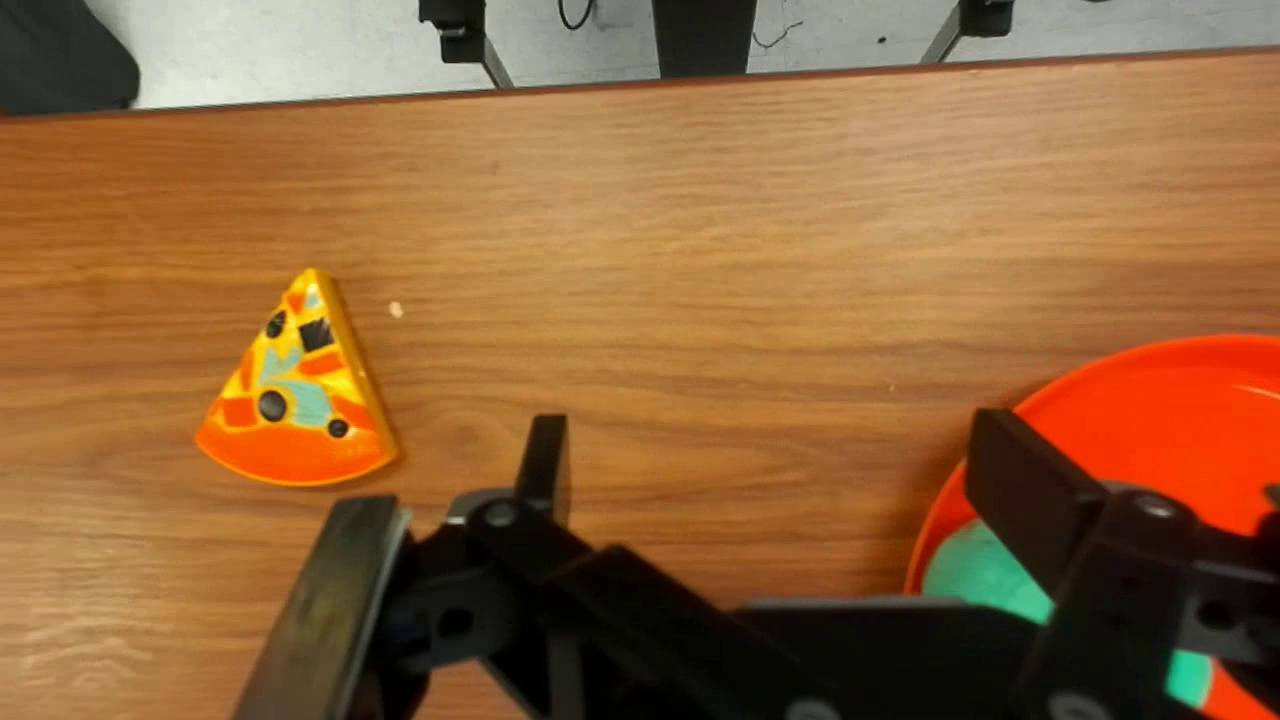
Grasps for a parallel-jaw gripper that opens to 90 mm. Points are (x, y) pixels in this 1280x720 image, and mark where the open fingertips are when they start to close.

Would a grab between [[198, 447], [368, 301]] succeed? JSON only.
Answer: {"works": true}

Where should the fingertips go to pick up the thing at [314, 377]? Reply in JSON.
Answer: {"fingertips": [[191, 442], [393, 349]]}

